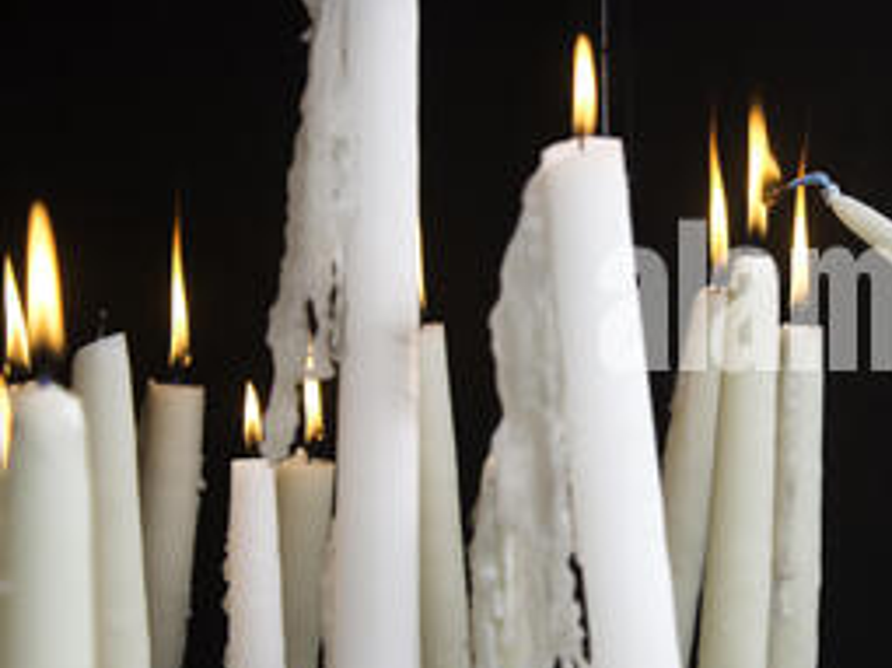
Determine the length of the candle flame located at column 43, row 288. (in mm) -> around 52 millimetres
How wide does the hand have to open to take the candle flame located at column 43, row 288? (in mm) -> Maybe 9 millimetres.
